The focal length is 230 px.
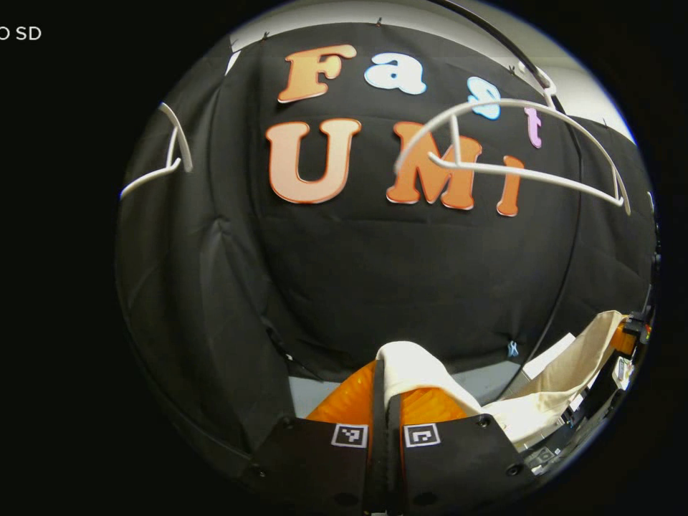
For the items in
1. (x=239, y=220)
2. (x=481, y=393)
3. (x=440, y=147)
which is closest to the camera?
(x=440, y=147)

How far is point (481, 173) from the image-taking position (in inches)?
26.47

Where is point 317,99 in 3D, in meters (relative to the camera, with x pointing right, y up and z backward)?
(-0.117, 0.571, -0.560)

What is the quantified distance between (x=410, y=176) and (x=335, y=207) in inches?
10.20

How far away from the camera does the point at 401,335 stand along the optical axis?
3.123 feet

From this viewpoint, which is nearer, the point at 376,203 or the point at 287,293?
the point at 376,203

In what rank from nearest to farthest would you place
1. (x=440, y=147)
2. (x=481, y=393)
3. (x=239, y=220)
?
(x=440, y=147), (x=239, y=220), (x=481, y=393)

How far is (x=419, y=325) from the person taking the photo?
93.7cm

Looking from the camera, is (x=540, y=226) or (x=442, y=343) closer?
(x=540, y=226)

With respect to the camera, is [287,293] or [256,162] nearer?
[256,162]

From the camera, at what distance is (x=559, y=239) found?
0.746 m

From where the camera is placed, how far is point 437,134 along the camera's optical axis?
59.6 cm

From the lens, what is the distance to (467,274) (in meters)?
0.835

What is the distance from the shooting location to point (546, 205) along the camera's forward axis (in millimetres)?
698

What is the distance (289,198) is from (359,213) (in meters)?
0.234

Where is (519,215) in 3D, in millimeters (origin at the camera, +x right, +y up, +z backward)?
(712, 209, -725)

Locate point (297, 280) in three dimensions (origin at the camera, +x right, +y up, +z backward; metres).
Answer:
(-0.180, -0.097, -0.863)

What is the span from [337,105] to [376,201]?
38.7 cm

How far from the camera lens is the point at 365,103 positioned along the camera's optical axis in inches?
21.97

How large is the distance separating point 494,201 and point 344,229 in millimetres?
585

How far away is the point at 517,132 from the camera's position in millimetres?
596

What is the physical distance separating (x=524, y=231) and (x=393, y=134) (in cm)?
71.5

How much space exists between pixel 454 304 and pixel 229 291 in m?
0.934
